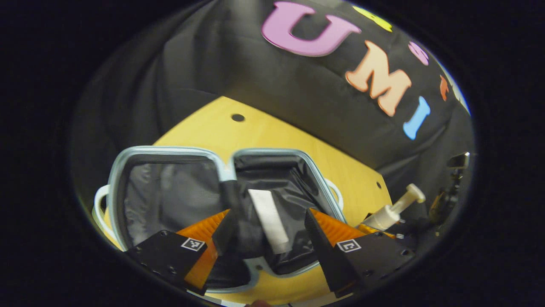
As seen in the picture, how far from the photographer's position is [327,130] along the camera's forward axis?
578 millimetres

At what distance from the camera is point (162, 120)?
0.600 metres

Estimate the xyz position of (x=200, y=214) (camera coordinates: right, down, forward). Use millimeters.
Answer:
(-118, 110, 183)

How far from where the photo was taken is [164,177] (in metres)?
0.189

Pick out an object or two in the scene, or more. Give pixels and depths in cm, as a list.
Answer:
- white flat strip (268, 219): 24.4 cm

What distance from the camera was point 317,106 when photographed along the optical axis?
50.0cm

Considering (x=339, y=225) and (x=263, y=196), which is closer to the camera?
(x=339, y=225)

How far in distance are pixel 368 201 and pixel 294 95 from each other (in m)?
0.586

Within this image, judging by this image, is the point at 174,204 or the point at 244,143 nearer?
the point at 174,204

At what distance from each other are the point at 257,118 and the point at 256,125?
0.058 metres

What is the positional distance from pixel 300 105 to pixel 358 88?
259 millimetres

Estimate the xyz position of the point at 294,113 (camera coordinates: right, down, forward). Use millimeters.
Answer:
(94, -204, 549)

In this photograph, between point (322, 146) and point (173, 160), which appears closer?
point (173, 160)

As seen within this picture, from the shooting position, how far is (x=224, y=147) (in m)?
0.359

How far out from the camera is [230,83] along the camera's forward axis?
478 mm

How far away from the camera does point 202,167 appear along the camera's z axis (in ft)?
0.772

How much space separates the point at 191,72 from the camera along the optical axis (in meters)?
0.421

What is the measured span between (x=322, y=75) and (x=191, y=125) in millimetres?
493
